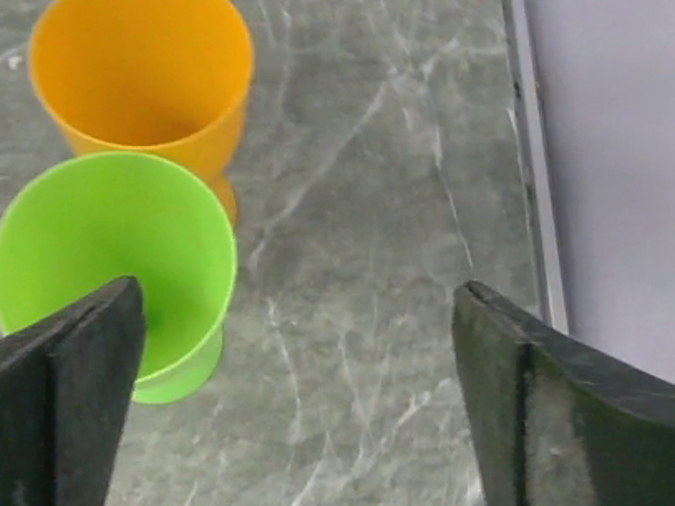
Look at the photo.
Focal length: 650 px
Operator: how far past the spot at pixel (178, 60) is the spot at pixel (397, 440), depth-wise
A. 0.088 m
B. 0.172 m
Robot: A
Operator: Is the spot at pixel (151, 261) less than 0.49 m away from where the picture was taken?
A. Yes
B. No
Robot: A
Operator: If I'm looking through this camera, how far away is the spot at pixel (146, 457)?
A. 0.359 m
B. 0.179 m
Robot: A
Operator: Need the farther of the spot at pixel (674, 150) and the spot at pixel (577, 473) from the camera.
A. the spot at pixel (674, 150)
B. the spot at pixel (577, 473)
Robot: A
